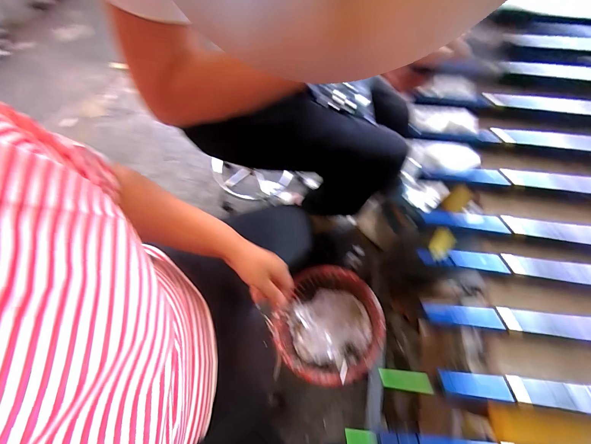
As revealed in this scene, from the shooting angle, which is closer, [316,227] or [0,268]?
[0,268]

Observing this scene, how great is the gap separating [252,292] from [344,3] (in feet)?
2.10

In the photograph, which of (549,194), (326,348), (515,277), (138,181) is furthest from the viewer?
(326,348)

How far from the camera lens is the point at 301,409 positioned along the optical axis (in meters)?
0.87

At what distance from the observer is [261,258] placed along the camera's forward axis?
0.42 m

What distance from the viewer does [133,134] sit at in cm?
128.1

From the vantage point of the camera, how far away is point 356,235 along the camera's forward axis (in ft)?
3.54

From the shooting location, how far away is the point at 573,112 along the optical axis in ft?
1.05

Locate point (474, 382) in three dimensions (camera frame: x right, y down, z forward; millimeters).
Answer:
(141, 127, 230)

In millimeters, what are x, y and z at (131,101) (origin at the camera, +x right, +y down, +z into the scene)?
(-748, -550, 1330)

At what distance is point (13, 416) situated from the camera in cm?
16.6

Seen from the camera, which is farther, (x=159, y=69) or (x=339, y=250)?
(x=339, y=250)

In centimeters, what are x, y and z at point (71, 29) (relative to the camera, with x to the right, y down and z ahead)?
(-121.9, -104.7, 158.2)

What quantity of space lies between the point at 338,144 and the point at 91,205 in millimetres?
451

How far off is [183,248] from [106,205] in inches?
7.22

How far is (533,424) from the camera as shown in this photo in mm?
221

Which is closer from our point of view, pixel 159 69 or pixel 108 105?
pixel 159 69

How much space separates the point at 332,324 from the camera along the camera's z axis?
32.65 inches

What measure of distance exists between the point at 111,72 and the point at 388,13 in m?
1.31

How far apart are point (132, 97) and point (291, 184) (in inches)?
33.95

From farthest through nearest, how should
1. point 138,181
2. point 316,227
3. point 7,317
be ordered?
point 316,227
point 138,181
point 7,317

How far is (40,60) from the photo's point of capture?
4.662 ft

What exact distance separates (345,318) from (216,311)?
0.46 m
